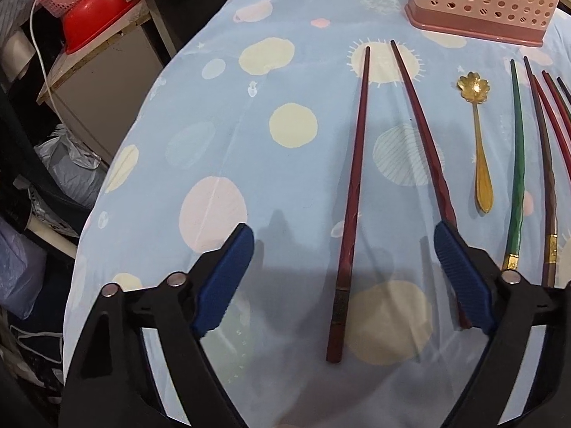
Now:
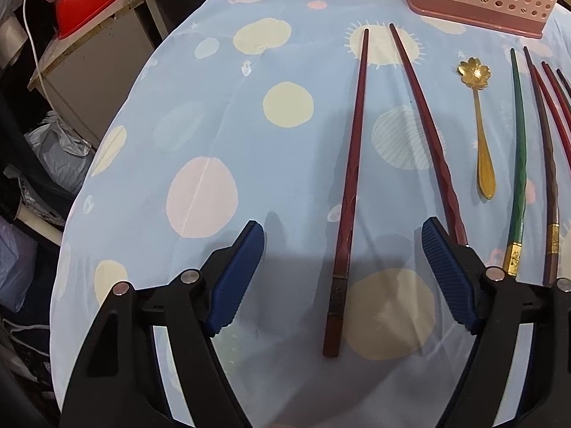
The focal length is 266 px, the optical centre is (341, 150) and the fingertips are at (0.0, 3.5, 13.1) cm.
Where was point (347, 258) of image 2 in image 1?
[349, 272]
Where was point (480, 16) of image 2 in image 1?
[480, 28]
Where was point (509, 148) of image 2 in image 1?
[508, 161]
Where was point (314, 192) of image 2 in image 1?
[318, 209]
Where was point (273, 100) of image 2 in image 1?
[278, 120]
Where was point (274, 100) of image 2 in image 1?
[279, 121]
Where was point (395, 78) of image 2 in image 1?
[396, 95]
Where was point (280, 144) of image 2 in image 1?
[286, 163]
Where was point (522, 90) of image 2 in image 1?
[521, 101]
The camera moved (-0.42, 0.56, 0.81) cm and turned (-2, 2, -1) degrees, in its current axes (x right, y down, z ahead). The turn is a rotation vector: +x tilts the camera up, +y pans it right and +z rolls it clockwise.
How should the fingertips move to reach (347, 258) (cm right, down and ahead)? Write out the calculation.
In image 1: (349, 272)
Lens distortion: small
Without the rotation = (349, 272) rotated by (2, -2, 1) degrees = (338, 261)
Parallax in x = 338 - 347 = -9 px, too small to triangulate
Estimated depth ~ 12.0 cm
Right of the camera ~ 0.3 cm
Down from the camera ~ 5.2 cm
Offset = (right, down, depth) - fingertips = (0.3, 5.2, 12.0) - (0.0, 3.5, 13.1) = (0.3, 1.7, -1.1) cm
Would closing now pinch that exact spot? maybe
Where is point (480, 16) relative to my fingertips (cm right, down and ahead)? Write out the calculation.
In image 1: (480, 28)
Lens distortion: too large to triangulate
Estimated depth ~ 23.4 cm
Right of the camera ~ 15.2 cm
Down from the camera ~ -14.7 cm
Offset = (right, down, depth) - fingertips = (15.2, -14.7, 23.4) - (0.0, 3.5, 13.1) = (15.2, -18.2, 10.3) cm
Would closing now pinch that exact spot? no
